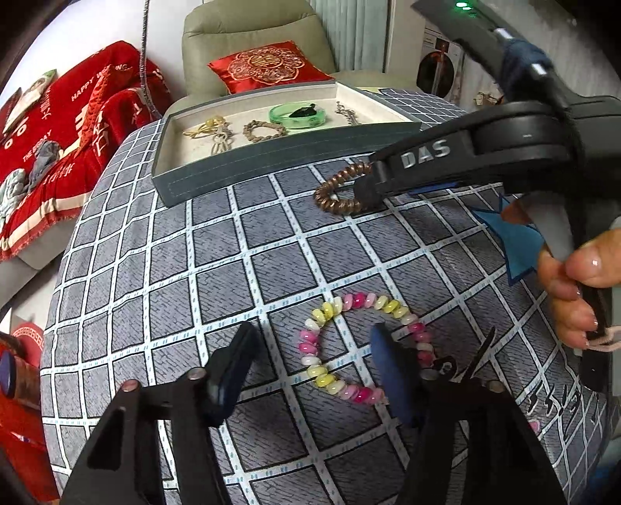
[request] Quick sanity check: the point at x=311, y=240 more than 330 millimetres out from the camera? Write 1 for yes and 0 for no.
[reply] 0
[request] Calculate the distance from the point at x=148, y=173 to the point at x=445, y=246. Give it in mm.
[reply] 324 millimetres
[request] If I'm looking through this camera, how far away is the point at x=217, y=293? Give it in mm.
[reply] 139 millimetres
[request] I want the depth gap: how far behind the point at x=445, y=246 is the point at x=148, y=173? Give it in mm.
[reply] 66 millimetres
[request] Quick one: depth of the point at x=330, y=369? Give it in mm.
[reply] 114 millimetres
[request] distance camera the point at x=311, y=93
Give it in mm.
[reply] 332 millimetres
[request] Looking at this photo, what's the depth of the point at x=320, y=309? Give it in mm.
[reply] 129 millimetres
